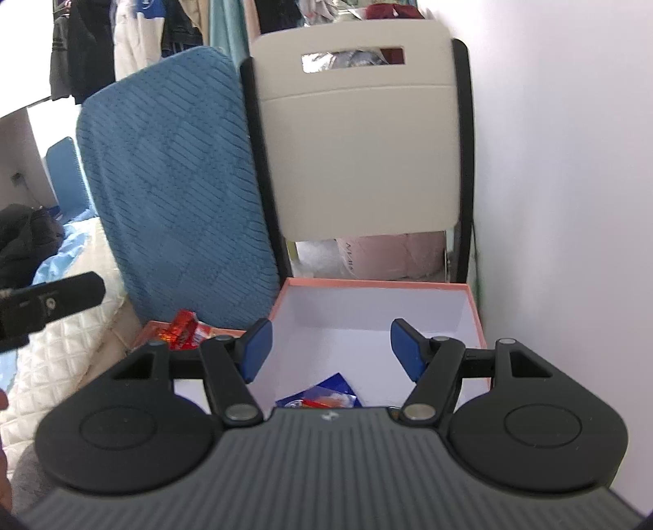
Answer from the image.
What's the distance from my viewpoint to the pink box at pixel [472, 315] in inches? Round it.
15in from the camera.

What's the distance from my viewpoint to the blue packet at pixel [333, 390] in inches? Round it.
16in from the camera.

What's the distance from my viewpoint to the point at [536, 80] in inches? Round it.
14in from the camera.

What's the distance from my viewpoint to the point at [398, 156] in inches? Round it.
16in from the camera.

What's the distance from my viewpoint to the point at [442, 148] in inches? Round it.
16in from the camera.

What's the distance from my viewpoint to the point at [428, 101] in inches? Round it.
14in from the camera.

